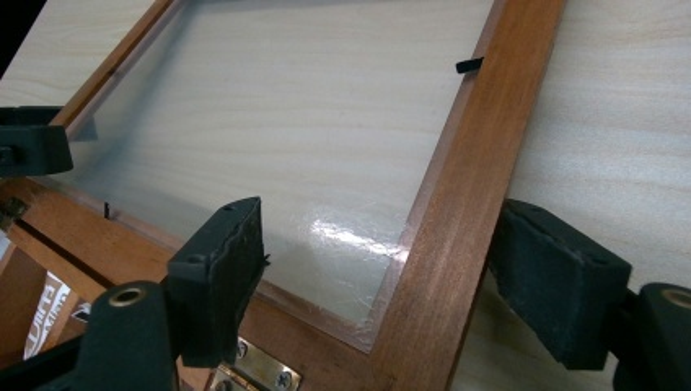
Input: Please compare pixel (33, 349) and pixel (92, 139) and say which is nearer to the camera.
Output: pixel (33, 349)
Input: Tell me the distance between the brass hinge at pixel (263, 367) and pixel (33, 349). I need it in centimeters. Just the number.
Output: 14.1
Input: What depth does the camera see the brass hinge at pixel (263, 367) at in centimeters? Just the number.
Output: 8.7
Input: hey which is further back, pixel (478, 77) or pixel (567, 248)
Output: pixel (478, 77)
